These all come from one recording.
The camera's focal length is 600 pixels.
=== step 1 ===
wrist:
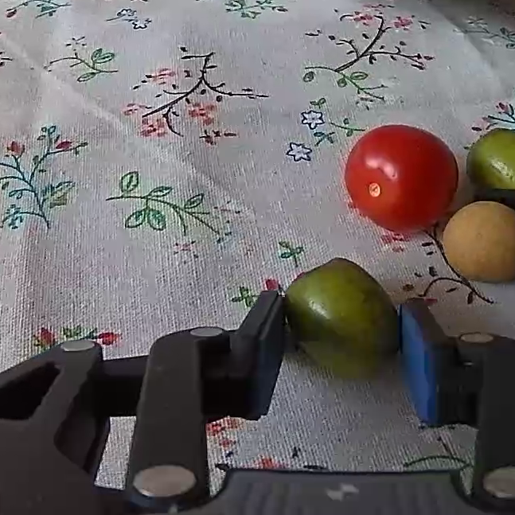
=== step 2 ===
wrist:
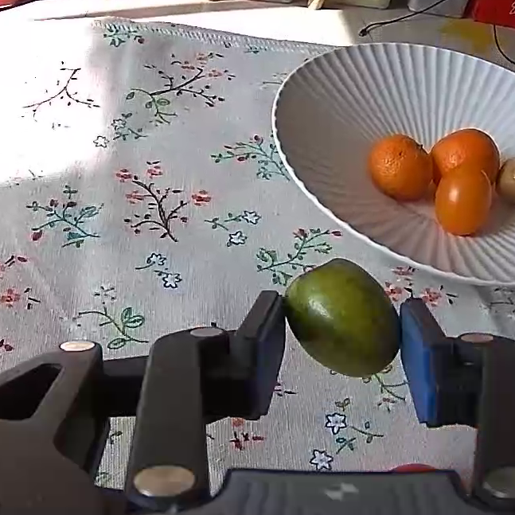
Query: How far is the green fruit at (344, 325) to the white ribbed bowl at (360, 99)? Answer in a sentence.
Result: I'd say 24.3 cm.
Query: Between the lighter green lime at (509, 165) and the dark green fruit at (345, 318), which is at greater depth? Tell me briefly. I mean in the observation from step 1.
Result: The lighter green lime.
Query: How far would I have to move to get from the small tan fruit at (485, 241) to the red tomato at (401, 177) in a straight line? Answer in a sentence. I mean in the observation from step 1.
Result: My estimate is 3.2 cm.
